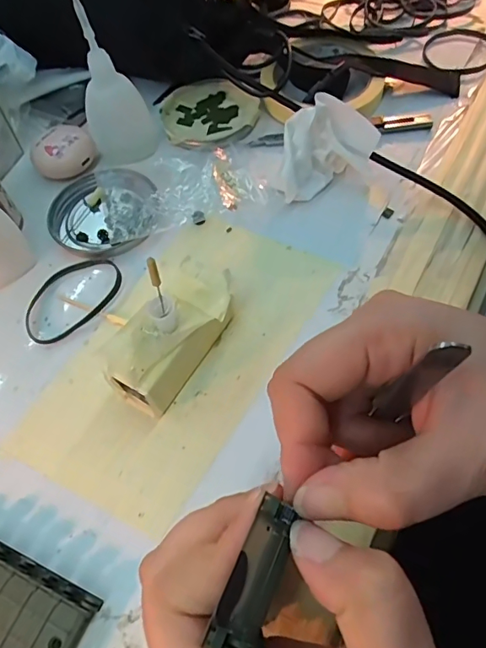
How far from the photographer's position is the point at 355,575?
0.406 ft

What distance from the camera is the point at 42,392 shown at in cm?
27.9

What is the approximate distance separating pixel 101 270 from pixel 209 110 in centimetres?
17.7

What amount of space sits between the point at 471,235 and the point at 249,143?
17.8cm

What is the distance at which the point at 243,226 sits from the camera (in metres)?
0.327

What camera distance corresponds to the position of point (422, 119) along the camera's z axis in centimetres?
36.0

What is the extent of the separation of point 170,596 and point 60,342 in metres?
0.199

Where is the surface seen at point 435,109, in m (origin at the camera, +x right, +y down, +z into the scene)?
(0.153, -0.170, 0.377)

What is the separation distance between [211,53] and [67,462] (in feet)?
1.035

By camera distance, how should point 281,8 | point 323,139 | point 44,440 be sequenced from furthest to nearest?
point 281,8 > point 323,139 > point 44,440

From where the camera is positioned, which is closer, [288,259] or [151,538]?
[151,538]

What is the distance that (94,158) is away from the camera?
14.57 inches

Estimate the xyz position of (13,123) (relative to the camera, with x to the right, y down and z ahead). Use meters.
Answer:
(-0.196, -0.171, 0.405)

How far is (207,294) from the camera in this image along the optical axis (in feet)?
0.856

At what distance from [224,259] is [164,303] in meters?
0.079

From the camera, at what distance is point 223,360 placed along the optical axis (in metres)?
0.278

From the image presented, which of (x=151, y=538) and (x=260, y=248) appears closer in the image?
(x=151, y=538)

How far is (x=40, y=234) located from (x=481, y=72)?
0.371m

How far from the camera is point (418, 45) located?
0.418 m

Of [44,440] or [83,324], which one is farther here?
[83,324]

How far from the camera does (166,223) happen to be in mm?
323

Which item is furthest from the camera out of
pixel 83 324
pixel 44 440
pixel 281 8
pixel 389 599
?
pixel 281 8

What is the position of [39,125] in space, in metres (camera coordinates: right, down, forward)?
(-0.173, -0.169, 0.404)
